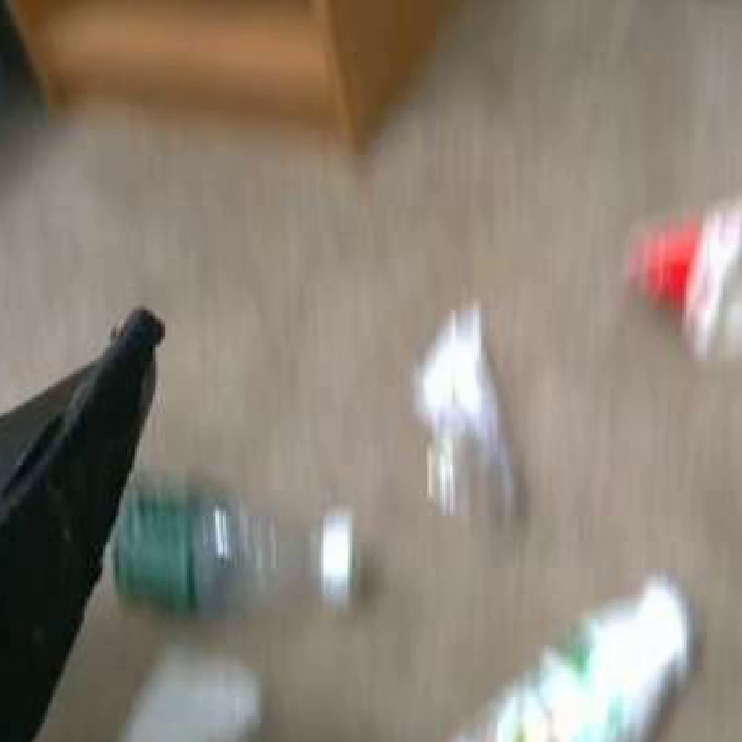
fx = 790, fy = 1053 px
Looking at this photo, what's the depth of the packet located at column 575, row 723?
Approximately 38.8 centimeters.

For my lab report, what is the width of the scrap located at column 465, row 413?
Approximately 5.7 centimeters.

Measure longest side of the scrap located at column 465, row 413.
Approximately 14.6 centimeters.

